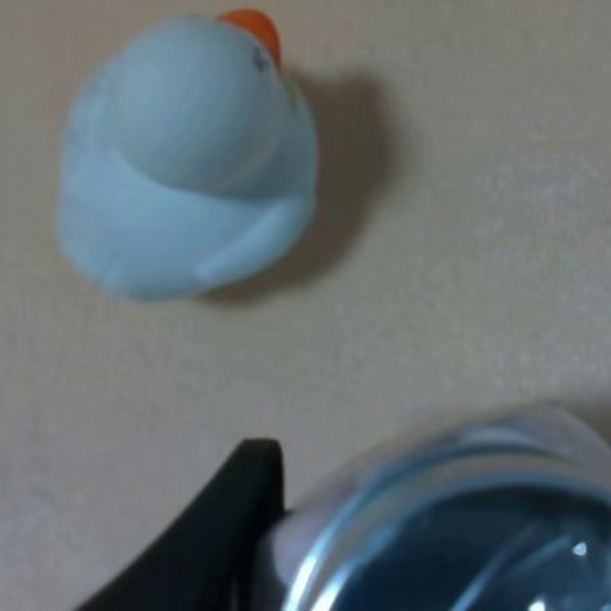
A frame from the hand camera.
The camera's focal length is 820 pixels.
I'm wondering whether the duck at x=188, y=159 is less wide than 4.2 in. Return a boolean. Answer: true
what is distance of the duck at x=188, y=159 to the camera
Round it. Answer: about 0.14 m
